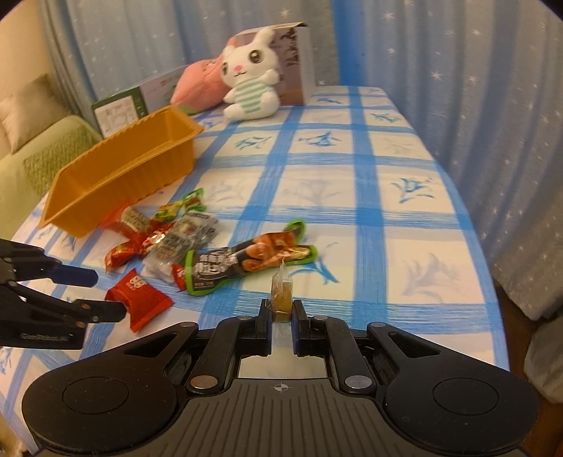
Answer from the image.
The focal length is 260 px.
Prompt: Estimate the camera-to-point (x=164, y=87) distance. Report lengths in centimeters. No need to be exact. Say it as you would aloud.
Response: fifty-five centimetres

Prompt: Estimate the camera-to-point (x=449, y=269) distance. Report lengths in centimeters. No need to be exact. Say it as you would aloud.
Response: twenty centimetres

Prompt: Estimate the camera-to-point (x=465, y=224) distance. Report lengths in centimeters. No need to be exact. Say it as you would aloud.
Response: twenty-three centimetres

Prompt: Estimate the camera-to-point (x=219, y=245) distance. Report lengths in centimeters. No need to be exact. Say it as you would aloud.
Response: twenty-six centimetres

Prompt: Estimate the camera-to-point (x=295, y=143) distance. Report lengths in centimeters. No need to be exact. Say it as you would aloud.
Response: thirty-eight centimetres

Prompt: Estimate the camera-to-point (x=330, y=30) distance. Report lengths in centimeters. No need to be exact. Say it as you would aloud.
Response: fifty-one centimetres

